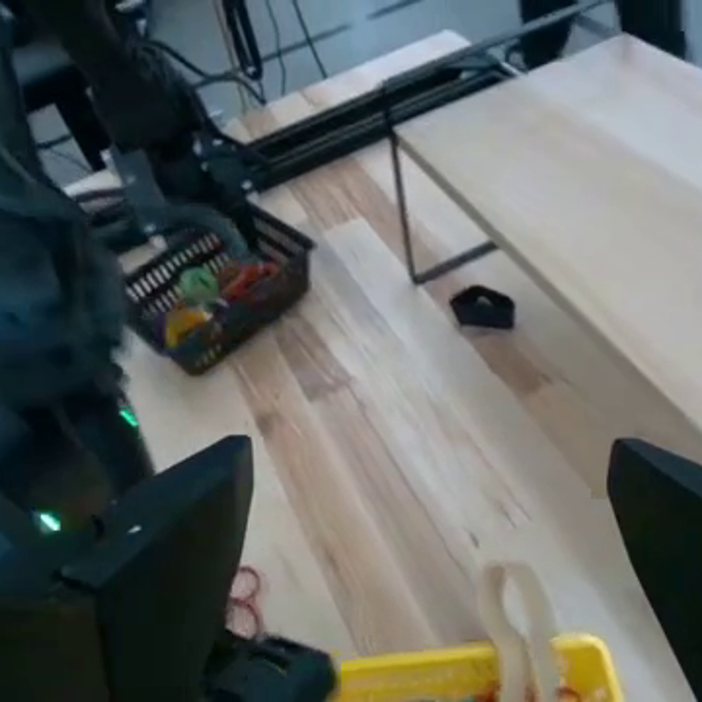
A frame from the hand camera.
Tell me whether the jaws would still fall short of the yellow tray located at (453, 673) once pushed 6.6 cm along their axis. Yes
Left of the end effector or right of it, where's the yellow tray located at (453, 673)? Right
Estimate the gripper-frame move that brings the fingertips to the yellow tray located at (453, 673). Right: 2.9 cm, down: 20.0 cm and forward: 13.9 cm
